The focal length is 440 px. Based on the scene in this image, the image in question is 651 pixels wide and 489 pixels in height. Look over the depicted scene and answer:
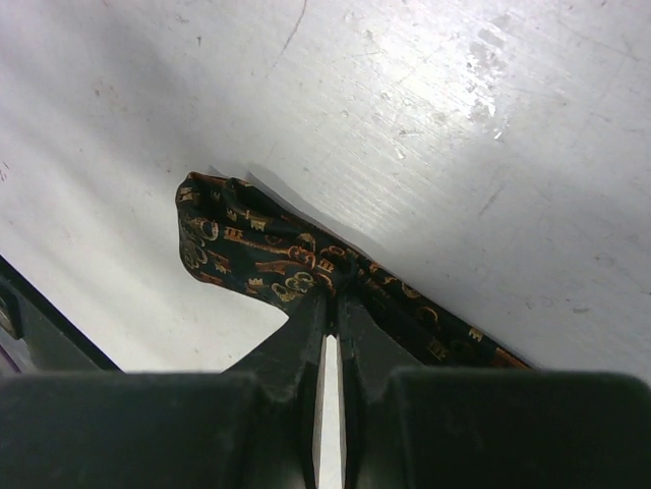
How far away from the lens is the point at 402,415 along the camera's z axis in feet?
0.125

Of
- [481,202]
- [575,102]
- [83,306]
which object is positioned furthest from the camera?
[83,306]

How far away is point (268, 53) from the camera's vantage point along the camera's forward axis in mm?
125

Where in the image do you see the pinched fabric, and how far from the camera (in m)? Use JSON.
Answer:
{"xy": [249, 238], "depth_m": 0.147}

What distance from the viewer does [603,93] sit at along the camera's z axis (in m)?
0.085

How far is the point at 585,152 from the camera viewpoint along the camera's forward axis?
92 millimetres

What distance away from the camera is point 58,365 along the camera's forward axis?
0.408m

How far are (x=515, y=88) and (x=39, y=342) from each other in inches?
17.97

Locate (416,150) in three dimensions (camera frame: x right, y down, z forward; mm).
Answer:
(24, -24, 114)

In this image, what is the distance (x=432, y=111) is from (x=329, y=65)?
0.101ft

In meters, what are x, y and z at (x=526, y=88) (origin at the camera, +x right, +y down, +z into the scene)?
(0.043, -0.033, 0.092)

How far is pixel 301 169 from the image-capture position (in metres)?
0.138

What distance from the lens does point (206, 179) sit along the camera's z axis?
0.508 feet

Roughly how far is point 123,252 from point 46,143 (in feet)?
0.216

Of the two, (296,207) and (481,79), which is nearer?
(481,79)

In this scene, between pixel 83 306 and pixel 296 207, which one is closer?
pixel 296 207

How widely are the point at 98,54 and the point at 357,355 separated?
0.153 m

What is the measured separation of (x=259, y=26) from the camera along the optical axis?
0.122 metres
